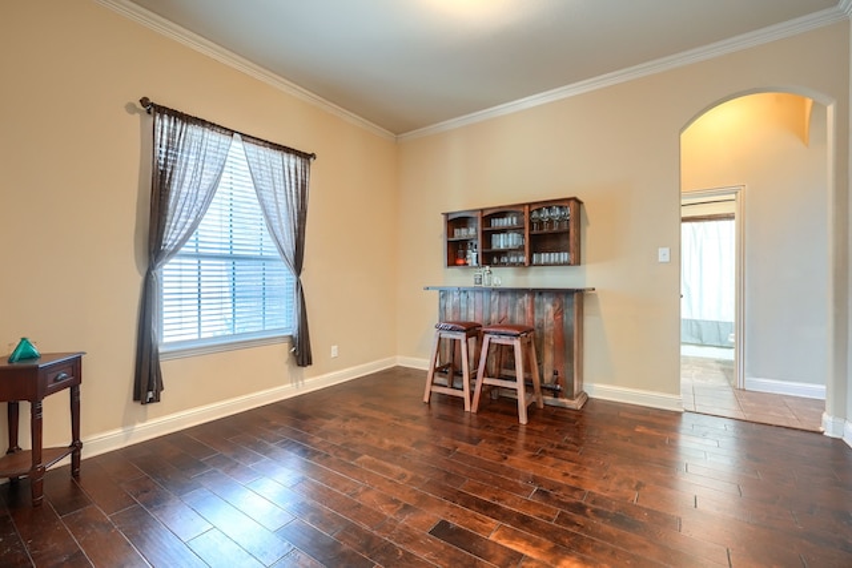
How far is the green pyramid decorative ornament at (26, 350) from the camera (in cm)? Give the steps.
Endpoints: (9, 356), (40, 355)
True size ≈ 15.3 cm
Size in the image = sqrt((40 - 9)^2 + (356 - 355)^2) = 31 px
Focal length ≈ 380 px
Distance from the camera = focal length * true size / size in the image = 380 * 15.3 / 31 = 187.5 cm
